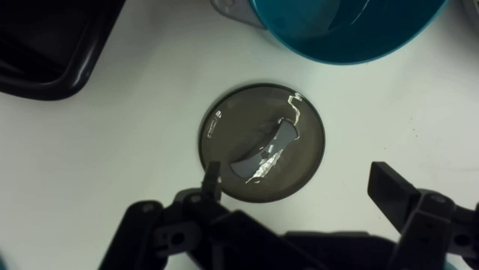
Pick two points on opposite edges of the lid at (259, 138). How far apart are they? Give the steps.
True size: about 11.5 cm
Endpoints: (222, 96), (302, 187)
Size in pixels = sqrt((302 - 222)^2 + (187 - 96)^2) = 121 px
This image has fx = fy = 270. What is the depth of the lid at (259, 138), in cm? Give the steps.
Depth = focal length * true size / size in pixels = 270 * 11.5 / 121 = 25.7 cm
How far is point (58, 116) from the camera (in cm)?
22.9
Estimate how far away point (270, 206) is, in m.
0.274
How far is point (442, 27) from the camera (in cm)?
22.3
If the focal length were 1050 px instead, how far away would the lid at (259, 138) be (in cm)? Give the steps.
Depth = focal length * true size / size in pixels = 1050 * 11.5 / 121 = 99.8 cm
